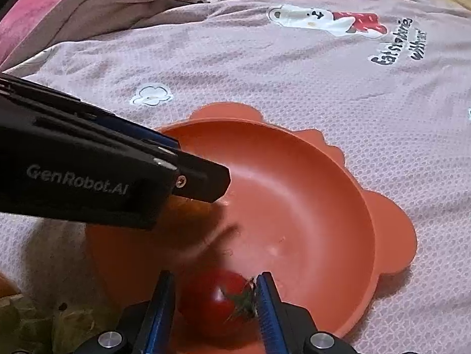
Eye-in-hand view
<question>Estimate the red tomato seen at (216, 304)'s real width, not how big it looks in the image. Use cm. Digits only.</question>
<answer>2.9</answer>
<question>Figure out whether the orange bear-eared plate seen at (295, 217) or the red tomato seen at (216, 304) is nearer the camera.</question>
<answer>red tomato</answer>
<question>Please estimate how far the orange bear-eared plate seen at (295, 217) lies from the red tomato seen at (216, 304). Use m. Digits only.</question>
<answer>0.072</answer>
